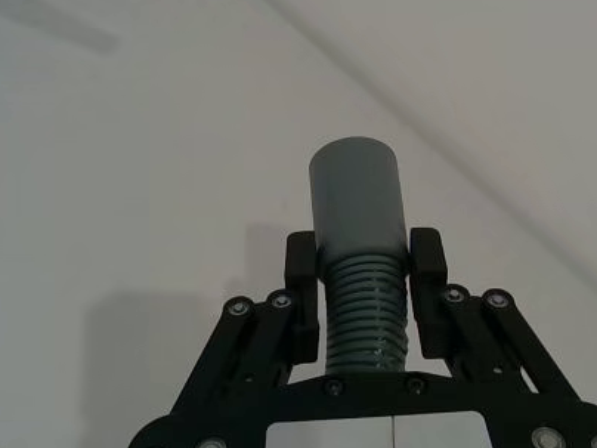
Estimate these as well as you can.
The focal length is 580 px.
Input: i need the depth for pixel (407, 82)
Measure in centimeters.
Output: Approx. 45.6 centimeters.
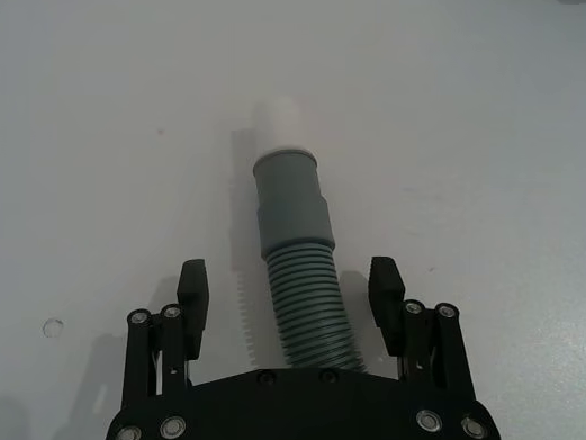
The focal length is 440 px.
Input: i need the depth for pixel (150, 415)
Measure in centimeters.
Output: Approx. 10.6 centimeters.
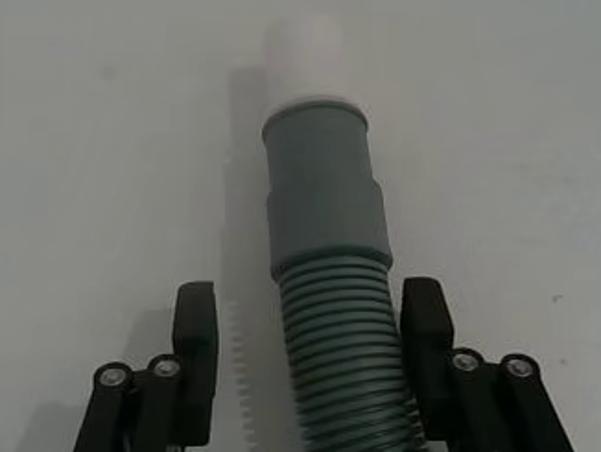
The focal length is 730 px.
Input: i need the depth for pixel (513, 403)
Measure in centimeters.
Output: Approx. 14.5 centimeters.
